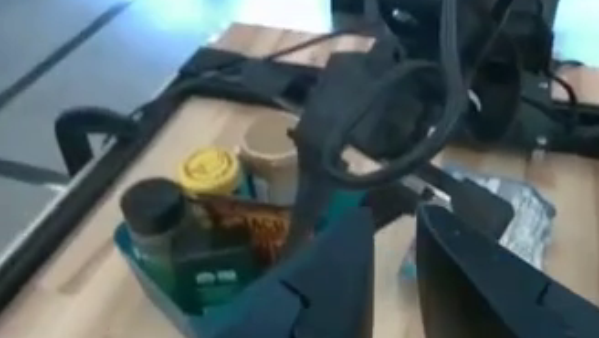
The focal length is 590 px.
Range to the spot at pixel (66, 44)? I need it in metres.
2.677
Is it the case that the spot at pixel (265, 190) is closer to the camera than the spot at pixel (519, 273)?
No.
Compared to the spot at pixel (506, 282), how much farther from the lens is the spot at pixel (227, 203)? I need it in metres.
0.376
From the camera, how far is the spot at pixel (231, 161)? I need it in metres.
0.470
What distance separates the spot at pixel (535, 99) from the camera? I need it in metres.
0.615
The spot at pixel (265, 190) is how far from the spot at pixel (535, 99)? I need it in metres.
0.329
